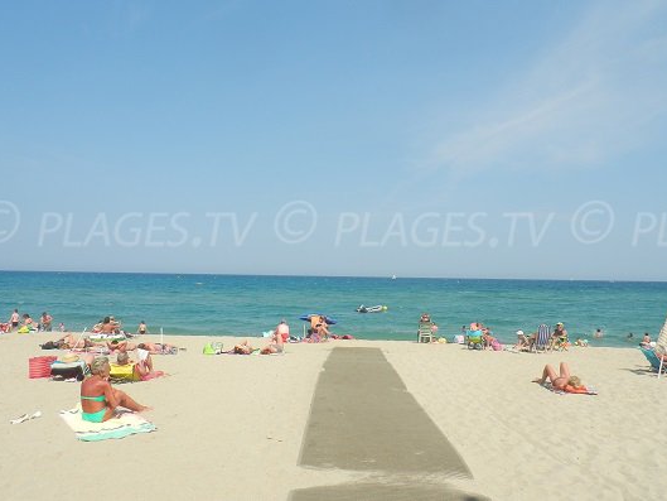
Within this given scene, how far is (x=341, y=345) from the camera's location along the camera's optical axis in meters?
20.8

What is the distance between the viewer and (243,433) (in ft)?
24.7

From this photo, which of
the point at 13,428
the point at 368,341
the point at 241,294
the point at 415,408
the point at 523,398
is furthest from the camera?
the point at 241,294

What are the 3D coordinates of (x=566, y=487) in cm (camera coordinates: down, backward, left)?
(263, -580, -258)

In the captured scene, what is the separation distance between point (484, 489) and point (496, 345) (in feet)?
53.0

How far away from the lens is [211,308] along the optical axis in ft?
146

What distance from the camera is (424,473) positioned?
580cm

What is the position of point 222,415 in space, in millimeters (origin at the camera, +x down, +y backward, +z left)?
(2697, -8515, 1809)

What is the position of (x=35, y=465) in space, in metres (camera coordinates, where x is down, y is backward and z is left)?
(2.49, -6.05, 3.45)

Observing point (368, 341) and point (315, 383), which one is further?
point (368, 341)

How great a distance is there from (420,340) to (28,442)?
18.0 metres

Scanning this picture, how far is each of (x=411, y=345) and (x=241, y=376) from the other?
1085cm

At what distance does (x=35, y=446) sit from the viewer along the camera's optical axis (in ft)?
22.1

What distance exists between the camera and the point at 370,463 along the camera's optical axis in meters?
6.07

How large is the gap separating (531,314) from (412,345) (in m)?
24.9

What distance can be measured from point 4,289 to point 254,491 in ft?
249

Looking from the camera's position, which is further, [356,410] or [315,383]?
[315,383]

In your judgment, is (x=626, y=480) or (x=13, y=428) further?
(x=13, y=428)

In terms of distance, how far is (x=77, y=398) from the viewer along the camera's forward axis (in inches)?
377

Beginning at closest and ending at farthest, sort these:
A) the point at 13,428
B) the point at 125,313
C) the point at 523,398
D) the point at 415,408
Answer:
the point at 13,428, the point at 415,408, the point at 523,398, the point at 125,313

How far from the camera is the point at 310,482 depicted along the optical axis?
5502 mm

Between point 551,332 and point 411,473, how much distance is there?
17224 mm

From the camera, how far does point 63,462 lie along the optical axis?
6.12m
